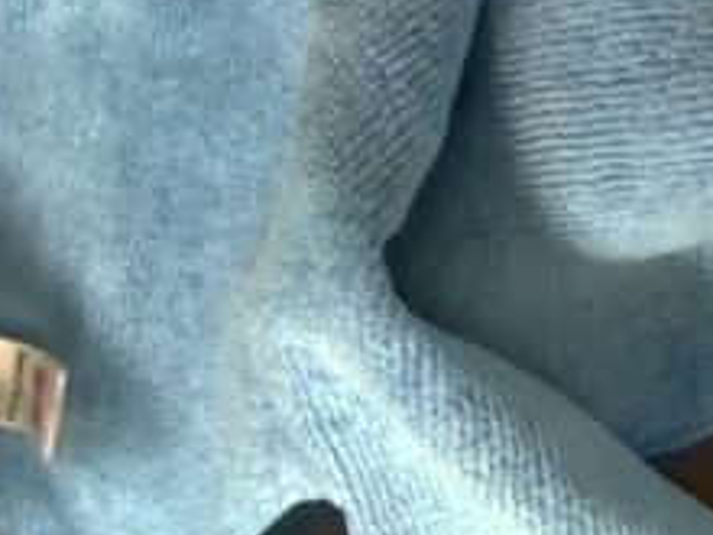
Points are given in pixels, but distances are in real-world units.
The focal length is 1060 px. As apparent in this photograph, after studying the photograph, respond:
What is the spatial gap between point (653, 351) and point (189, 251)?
102 mm

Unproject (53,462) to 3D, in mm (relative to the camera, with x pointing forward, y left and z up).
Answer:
(264, 68, -45)

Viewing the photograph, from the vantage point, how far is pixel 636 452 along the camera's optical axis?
209 mm

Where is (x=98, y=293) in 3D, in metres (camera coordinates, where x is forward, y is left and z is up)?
(0.250, 0.055, -0.005)

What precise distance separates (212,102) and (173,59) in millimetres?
12

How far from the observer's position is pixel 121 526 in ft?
0.860

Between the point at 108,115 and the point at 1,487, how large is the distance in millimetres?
94

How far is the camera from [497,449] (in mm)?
176

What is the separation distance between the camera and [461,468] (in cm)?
17.7

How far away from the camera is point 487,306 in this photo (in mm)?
207

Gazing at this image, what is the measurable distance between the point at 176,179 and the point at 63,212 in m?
0.030

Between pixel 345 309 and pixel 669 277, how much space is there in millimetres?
67

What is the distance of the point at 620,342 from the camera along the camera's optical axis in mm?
204

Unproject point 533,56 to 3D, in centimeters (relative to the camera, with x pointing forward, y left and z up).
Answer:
(18.0, -3.1, 3.7)

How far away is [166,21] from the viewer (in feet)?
0.745

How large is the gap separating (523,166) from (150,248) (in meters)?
0.091

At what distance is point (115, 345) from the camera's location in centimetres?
25.1

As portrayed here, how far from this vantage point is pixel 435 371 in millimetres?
173
